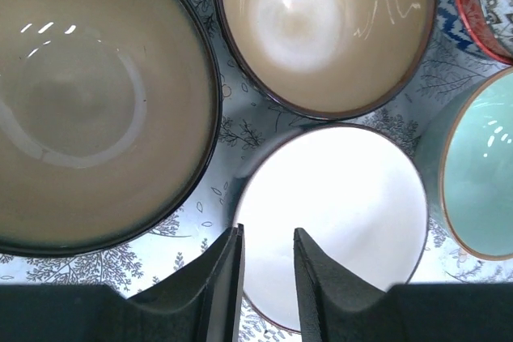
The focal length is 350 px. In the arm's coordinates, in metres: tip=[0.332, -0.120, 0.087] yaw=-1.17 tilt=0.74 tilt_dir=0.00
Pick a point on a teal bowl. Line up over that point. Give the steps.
Teal bowl: pixel (502, 147)
Spot straight below the gripper: (227, 194)
Offset right in the image ≈ 0.187 m
Offset up in the image ≈ 0.028 m
Image right, in the arm's axes = (cos(yaw), sin(yaw)) = (cos(-1.17), sin(-1.17)) = (0.390, -0.921)
Image up, in the arm's axes = (-sin(yaw), cos(yaw)) = (0.921, 0.390)
Move = offset right × image right + offset up × image up = 0.187 × (0.390, -0.921) + 0.028 × (0.921, 0.390) = (0.099, -0.161) m
Target = tip + move = (0.332, -0.120) + (0.099, -0.161) = (0.431, -0.281) m
Length of the move = √(0.099² + (-0.161)²) = 0.189 m
Lined up before moving (within 0.02 m)? 0.189 ≥ 0.02, so no
